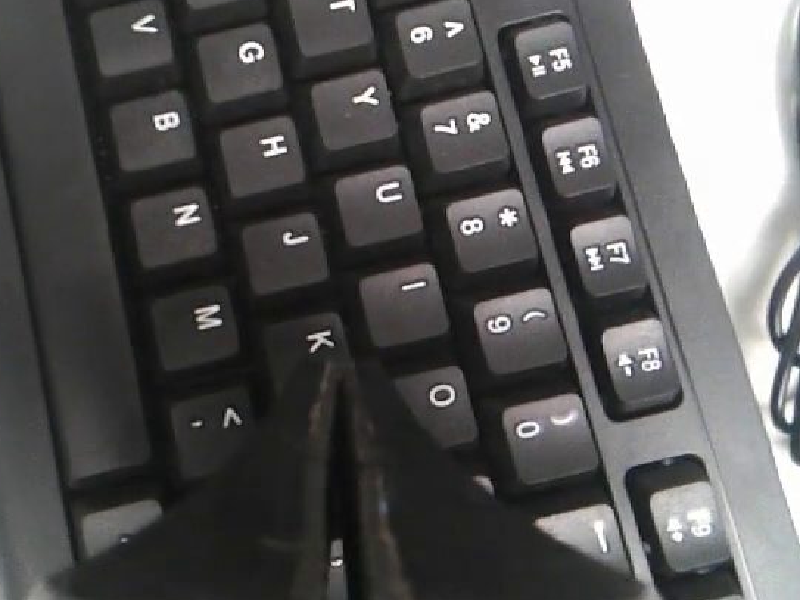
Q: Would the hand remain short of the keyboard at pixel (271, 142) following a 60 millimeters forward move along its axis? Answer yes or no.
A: no
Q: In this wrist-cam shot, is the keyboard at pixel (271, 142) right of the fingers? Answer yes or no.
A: no
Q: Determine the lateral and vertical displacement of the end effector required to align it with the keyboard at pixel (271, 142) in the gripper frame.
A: 12 millimeters left; 45 millimeters up
